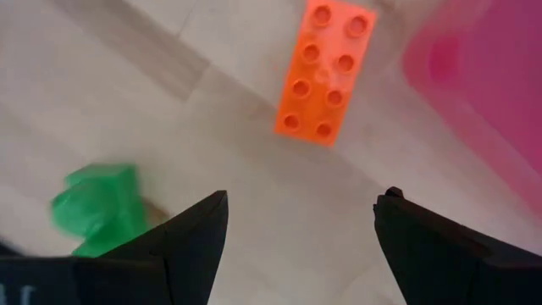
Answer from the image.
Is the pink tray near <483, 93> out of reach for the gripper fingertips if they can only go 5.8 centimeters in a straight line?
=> Yes
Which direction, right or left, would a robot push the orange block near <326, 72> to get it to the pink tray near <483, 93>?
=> Right
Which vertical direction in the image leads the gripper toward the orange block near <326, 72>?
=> Up
